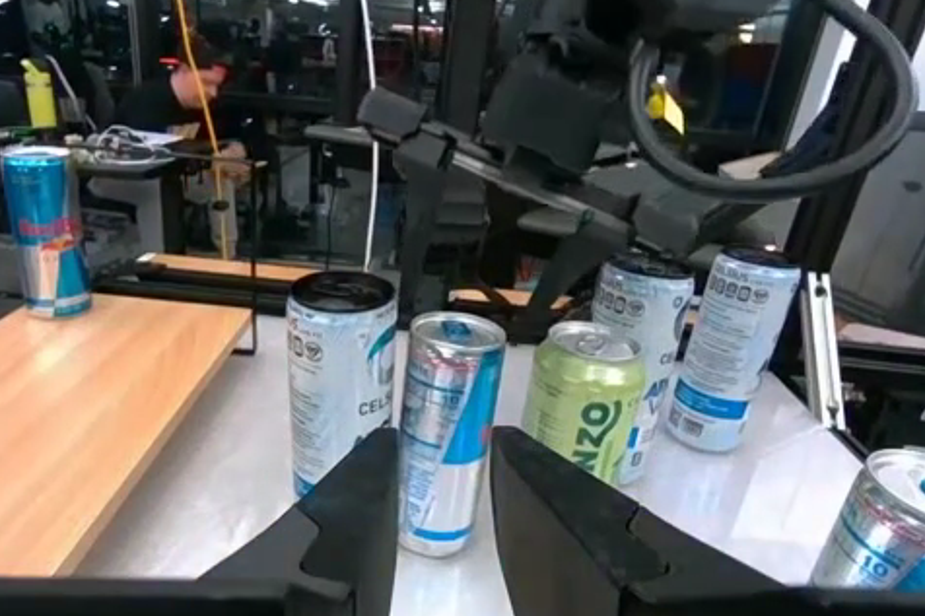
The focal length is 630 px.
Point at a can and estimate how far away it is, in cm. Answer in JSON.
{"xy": [43, 232], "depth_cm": 50.1}
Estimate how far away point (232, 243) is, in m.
2.73
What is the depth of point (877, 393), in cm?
64.4
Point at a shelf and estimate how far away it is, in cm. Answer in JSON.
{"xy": [10, 434], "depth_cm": 36.8}
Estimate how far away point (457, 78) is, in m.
0.57
